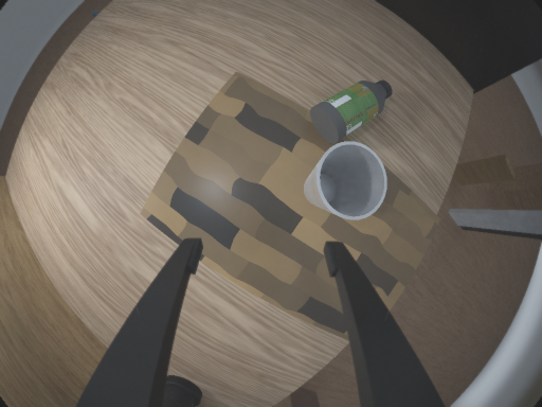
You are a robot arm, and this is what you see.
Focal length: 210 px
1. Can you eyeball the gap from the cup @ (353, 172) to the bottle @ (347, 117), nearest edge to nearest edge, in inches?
1.4 inches
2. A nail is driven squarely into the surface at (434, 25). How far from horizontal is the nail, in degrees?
0 deg
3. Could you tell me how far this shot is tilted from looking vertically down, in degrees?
2 deg
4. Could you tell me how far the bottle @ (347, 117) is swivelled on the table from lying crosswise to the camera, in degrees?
35 deg
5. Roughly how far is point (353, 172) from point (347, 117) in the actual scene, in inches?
2.8 inches
